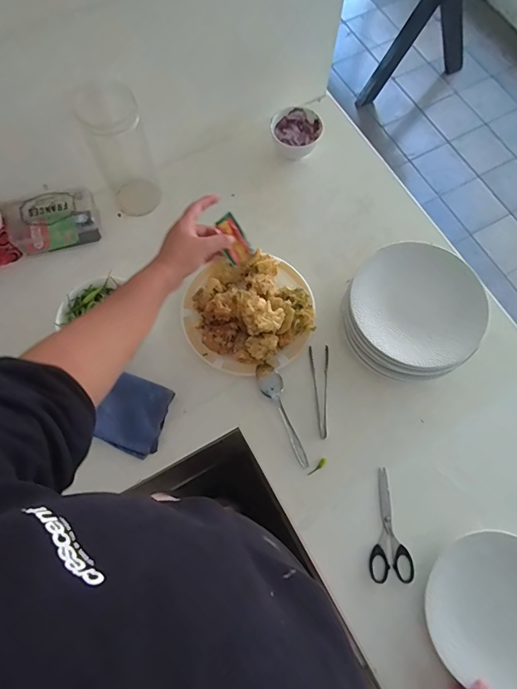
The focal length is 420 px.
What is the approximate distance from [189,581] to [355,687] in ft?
0.46

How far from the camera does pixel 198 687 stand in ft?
0.65

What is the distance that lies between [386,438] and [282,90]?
0.69 m

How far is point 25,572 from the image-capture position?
20.3 centimetres

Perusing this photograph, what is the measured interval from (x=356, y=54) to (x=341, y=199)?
2.05 m

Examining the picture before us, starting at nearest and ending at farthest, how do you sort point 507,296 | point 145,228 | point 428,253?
point 428,253 < point 145,228 < point 507,296

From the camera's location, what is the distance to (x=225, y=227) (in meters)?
0.59

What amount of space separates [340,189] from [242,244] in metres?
0.32

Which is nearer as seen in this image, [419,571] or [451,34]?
[419,571]

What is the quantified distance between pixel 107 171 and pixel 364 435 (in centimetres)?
65.1

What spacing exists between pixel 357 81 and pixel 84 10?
230.7cm

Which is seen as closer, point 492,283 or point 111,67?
point 111,67

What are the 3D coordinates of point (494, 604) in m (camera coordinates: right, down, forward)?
(0.327, 0.360, 0.593)

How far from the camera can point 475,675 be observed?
1.862ft

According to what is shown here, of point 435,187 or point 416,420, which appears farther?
point 435,187

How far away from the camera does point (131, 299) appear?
49.6 cm

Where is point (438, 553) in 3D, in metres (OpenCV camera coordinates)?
(0.262, 0.304, 0.622)

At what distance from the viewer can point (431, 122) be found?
2061 millimetres

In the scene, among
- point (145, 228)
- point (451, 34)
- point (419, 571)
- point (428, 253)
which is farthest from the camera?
point (451, 34)

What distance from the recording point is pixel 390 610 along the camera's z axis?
0.60 meters

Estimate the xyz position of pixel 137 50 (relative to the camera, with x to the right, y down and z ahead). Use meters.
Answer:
(-0.185, -0.451, 0.650)

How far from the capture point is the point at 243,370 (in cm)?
69.0

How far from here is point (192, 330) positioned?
0.70m
